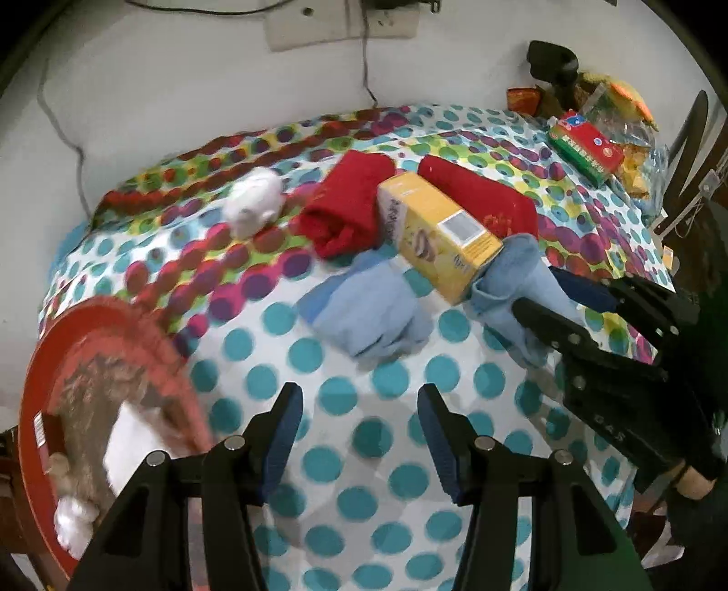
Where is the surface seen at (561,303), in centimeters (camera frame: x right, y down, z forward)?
(12.7, -0.7, 14.1)

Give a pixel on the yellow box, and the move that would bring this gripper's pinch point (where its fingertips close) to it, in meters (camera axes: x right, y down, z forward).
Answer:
[437, 232], offset (0.047, -0.083, 0.026)

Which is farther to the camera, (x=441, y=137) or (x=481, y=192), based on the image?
(x=441, y=137)

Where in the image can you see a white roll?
[255, 200]

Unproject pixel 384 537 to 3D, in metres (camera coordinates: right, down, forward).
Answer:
(0.015, 0.137, 0.130)

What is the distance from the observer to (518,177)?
9.89 inches

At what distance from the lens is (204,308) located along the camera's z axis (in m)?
0.20

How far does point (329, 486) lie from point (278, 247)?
7.08 inches

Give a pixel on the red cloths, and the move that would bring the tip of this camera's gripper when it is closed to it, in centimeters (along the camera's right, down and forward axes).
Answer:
(351, 209), offset (-0.5, -10.0, 3.7)

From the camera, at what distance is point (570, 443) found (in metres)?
0.14

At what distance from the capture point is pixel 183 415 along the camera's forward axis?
160 mm

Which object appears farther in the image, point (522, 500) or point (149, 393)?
point (149, 393)

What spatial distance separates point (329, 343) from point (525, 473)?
0.14 m

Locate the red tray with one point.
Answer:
(105, 328)

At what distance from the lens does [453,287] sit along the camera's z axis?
0.584 feet

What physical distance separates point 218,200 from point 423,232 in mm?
205

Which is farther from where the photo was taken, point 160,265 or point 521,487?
point 160,265

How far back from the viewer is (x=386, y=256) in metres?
0.21

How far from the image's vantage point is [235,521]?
4.6 cm

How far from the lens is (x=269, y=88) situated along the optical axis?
227 millimetres

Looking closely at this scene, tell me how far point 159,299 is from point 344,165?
0.19 metres
